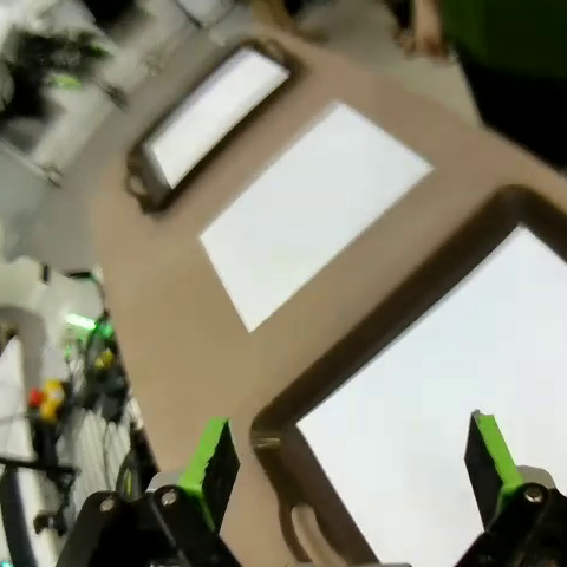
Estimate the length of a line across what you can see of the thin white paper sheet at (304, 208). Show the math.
Real size ≈ 29.7 cm
Opposite edges: (223, 283), (387, 133)
Size in the image = √((387 - 223)² + (283 - 133)²) = 222 px
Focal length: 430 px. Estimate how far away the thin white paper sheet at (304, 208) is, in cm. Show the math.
Depth = focal length · real size / size in the image = 430 · 29.7 / 222 = 57.5 cm
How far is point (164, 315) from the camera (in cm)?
59.8
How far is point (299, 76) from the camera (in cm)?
67.6
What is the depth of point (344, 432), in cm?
40.3
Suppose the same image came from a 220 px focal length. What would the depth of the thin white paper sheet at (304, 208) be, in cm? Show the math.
Depth = focal length · real size / size in the image = 220 · 29.7 / 222 = 29.4 cm
